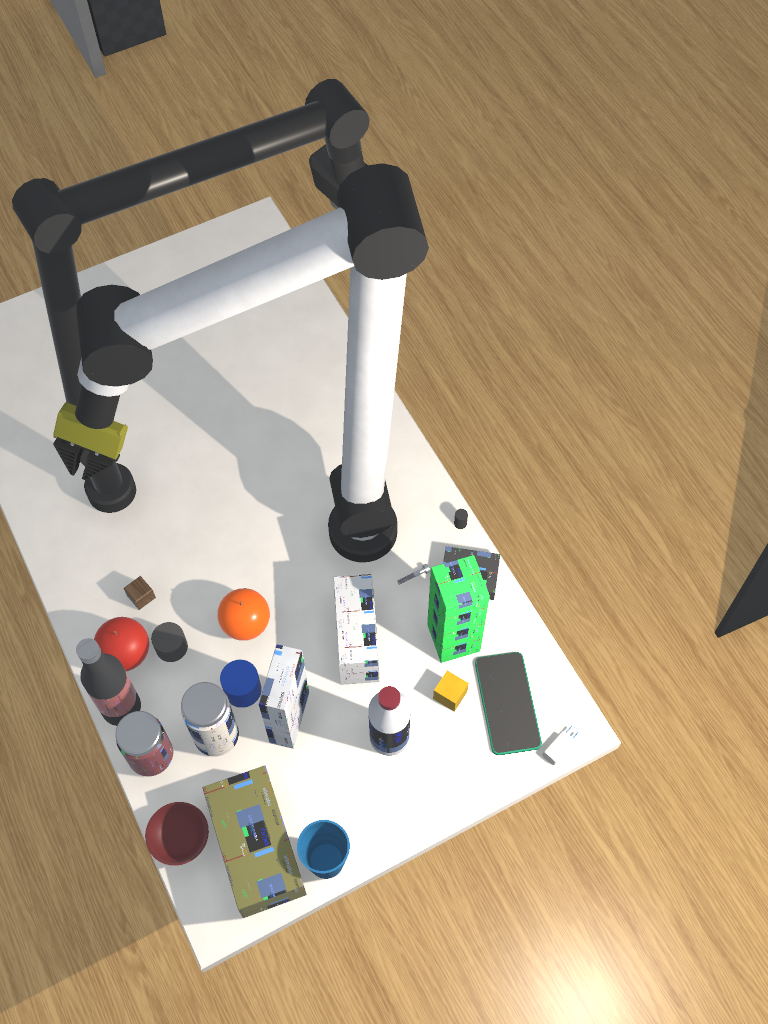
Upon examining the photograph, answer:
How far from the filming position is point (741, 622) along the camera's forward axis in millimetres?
2510

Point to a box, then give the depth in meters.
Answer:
[284,696], 1.655 meters

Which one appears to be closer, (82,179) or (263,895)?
(263,895)

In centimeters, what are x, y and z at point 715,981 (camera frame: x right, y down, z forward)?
(60.2, 85.2, 221.9)

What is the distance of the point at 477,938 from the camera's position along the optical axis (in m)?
2.26

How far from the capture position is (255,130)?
60.42 inches

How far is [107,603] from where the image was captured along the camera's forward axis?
6.270 ft

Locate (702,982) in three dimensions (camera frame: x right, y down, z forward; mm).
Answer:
(578, 854, 2218)

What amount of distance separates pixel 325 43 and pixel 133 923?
7.744ft

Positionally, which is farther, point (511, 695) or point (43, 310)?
point (43, 310)

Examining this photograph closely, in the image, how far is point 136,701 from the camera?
1.80 m

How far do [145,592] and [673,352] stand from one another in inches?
60.28

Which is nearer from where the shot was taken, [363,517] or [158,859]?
[158,859]

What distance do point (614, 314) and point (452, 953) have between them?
1519 millimetres

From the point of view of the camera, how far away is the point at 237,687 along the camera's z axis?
178.8 centimetres

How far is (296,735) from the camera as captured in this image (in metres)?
1.80

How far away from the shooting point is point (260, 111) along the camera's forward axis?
128.36 inches

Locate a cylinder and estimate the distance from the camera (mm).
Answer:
[241,683], 1791 mm

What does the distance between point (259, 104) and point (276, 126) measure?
1843 mm
